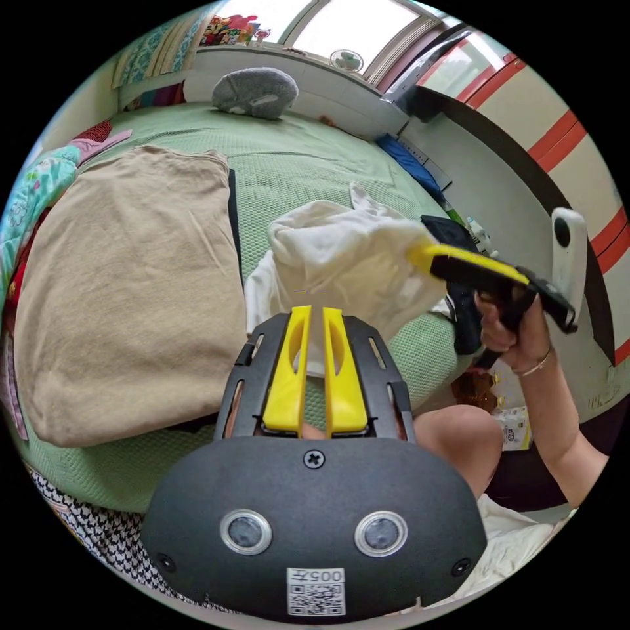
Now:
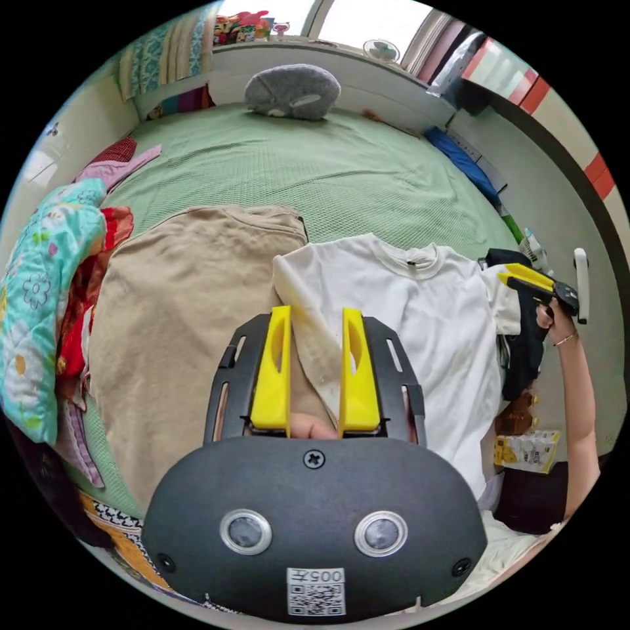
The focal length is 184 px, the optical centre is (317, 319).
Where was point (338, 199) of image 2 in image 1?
[272, 166]
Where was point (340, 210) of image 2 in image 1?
[272, 172]
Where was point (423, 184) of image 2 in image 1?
[361, 170]
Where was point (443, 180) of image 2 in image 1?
[384, 173]
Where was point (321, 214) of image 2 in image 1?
[253, 173]
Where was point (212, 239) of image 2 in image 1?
[154, 162]
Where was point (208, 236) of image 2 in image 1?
[152, 160]
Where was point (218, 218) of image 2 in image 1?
[163, 152]
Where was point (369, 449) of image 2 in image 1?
on the gripper
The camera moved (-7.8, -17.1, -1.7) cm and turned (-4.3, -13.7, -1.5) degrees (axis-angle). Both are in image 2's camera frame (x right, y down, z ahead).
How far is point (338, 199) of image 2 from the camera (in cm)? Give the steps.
Match in image 1: (272, 166)
Lens distortion: too large to triangulate
Estimated depth ≈ 42.9 cm
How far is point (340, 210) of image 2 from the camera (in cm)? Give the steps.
Match in image 1: (272, 172)
Lens distortion: too large to triangulate
Estimated depth ≈ 41.5 cm
